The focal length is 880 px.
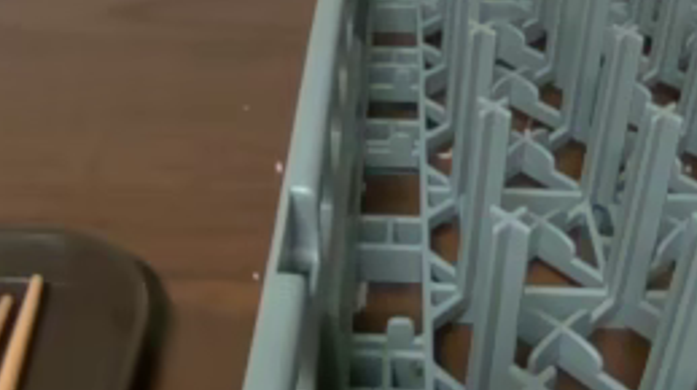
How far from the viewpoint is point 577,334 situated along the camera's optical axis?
30.0 cm

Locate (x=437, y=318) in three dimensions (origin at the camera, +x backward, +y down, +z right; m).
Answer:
(-0.307, 0.042, 0.031)

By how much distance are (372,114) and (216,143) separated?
0.074m

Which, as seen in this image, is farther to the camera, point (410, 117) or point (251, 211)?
point (410, 117)

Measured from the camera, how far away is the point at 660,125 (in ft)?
0.891

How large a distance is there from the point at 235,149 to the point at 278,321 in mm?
223

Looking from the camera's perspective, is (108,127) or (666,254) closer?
(666,254)

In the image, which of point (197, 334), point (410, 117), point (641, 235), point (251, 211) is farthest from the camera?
point (410, 117)

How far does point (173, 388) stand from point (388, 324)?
0.247 feet

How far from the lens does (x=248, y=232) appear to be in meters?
0.361

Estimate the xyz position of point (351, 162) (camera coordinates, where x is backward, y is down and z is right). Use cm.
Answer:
(-31.1, -1.2, 0.1)

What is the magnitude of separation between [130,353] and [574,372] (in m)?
0.147

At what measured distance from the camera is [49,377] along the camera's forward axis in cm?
29.8

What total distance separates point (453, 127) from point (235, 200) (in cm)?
10.0

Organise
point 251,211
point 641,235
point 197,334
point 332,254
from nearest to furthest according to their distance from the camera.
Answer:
point 332,254, point 641,235, point 197,334, point 251,211

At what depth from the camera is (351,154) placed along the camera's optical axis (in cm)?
31.1

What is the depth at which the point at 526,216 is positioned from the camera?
341mm

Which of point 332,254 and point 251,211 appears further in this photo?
point 251,211

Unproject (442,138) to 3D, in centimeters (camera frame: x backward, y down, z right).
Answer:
(-38.7, -2.6, 4.2)

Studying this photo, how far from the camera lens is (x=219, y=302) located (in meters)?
0.331

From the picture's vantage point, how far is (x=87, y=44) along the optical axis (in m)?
0.482

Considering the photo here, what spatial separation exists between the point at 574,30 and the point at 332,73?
0.197 metres

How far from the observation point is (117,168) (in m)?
0.394
